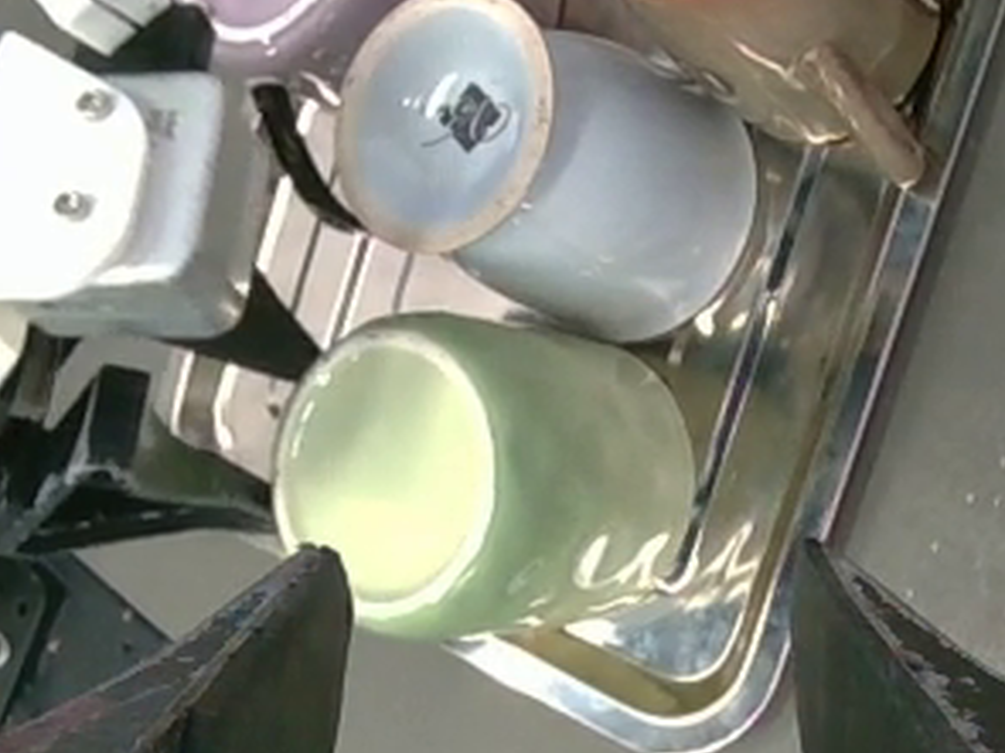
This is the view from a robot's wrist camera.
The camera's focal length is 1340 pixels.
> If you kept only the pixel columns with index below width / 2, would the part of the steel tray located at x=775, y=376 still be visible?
no
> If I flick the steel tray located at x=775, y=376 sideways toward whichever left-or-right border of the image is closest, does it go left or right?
right
